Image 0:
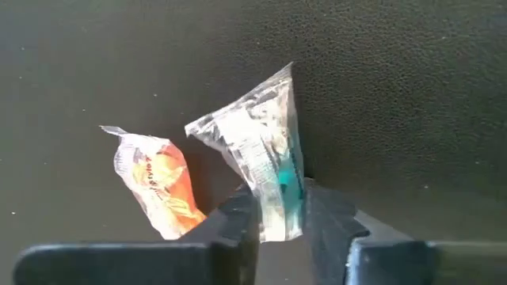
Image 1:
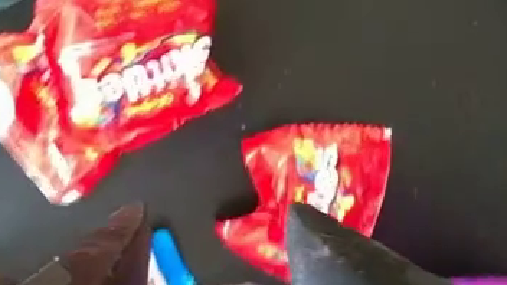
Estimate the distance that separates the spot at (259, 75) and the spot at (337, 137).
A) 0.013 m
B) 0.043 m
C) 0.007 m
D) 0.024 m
B
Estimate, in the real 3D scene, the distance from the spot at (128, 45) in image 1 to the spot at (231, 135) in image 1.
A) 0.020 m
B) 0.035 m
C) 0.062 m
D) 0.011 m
C
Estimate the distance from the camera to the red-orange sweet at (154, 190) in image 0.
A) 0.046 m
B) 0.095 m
B
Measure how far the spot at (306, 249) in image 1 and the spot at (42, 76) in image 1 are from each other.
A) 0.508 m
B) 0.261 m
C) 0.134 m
C
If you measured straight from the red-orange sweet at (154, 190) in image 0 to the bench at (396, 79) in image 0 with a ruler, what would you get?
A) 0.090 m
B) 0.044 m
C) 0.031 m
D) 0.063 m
A
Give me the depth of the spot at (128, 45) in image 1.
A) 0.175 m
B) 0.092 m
A
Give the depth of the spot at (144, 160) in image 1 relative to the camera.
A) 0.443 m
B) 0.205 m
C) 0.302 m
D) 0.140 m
B
